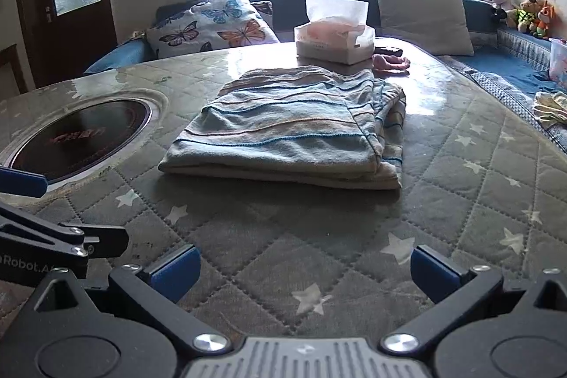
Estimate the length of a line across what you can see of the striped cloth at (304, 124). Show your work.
True size ≈ 21.5 cm
Opposite edges: (196, 117), (402, 132)
Size in the image = √((402 − 196)² + (132 − 117)²) = 207 px
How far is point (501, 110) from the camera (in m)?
0.371
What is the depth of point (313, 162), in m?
0.241
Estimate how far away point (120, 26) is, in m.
1.780
